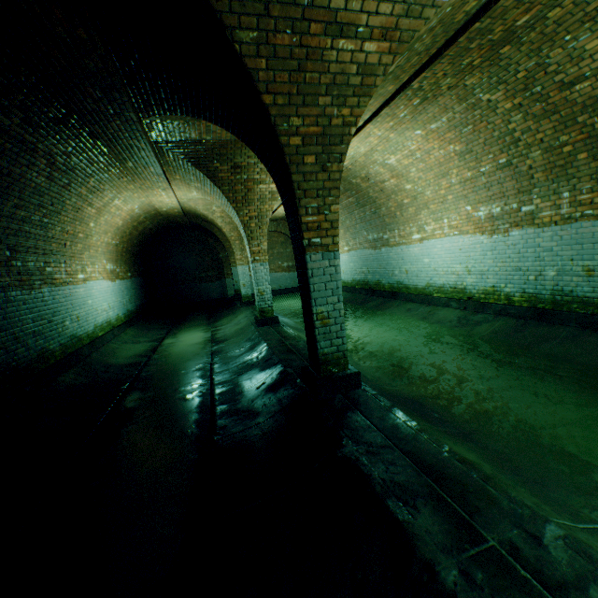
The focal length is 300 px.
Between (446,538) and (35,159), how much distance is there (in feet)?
23.9

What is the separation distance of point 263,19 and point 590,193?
5601 mm

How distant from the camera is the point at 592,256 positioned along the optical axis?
16.4 ft

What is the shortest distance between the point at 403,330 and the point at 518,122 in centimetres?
493

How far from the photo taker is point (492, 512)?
192 cm

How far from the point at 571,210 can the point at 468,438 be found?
185 inches

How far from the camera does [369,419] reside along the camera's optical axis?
3166mm

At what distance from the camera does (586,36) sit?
3795mm

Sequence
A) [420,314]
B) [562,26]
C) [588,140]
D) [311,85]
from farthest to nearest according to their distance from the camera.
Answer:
[420,314], [588,140], [562,26], [311,85]

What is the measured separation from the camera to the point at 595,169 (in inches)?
186

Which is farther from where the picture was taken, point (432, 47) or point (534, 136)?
point (534, 136)

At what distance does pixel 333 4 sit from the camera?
8.56 feet

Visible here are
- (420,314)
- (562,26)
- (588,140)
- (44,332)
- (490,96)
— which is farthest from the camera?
(420,314)

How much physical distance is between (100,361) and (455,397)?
312 inches

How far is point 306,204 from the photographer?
352 cm

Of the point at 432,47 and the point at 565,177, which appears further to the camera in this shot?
the point at 565,177

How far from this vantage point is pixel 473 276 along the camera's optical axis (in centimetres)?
738

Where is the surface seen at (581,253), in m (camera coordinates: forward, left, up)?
(5.15, -4.87, 0.78)

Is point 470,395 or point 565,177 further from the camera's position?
point 565,177

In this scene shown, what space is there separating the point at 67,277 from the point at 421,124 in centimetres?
896

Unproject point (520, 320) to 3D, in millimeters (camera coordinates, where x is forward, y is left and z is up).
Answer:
(6129, -4549, -450)

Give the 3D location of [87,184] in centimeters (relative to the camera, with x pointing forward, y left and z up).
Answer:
(685, 485, 262)

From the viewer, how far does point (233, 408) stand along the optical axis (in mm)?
4496
